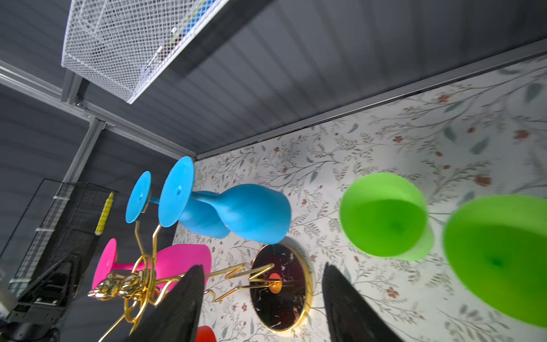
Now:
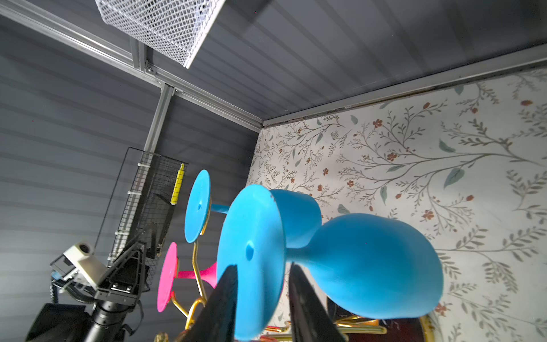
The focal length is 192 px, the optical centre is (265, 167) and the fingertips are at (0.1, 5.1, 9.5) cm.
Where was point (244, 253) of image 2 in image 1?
[177, 195]
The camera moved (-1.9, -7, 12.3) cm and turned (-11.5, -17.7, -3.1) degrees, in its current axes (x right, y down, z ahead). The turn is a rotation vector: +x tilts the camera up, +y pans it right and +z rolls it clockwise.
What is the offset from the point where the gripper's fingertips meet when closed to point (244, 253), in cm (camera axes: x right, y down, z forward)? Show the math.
Same point in image 1: (177, 195)
Lens distortion: small
Corrected for the turn = (177, 195) rotated by (11.5, 17.7, 3.1) degrees = (242, 152)
Disparity in y = 152 - 253 = -101 px
Pixels from centre = 152 - 167 = -15 px
Depth = (focal length * move down - pixels from centre * move ahead) / disparity = (192 * (-7) - (-15) * 12.3) / (-101) = (-1344 - (-184.5)) / (-101) = -1159.5 / (-101) = 11.5 cm
Right of the camera: about -1.3 cm
Down from the camera: about 4.8 cm
Offset = (right, down, depth) - fingertips = (-1.3, 4.8, 11.5) - (0.1, 5.1, 9.5) = (-1.4, -0.3, 2.0) cm
Is that point where the fingertips would close? no
